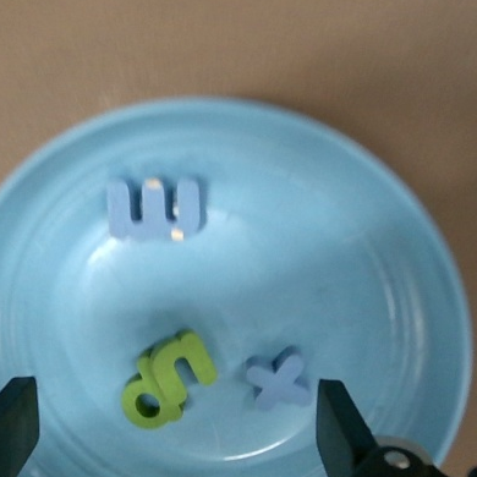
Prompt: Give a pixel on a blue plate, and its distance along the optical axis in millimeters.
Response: (387, 246), 180 millimetres

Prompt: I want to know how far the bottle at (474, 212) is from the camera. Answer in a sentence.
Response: No bottle in view, so I can't say.

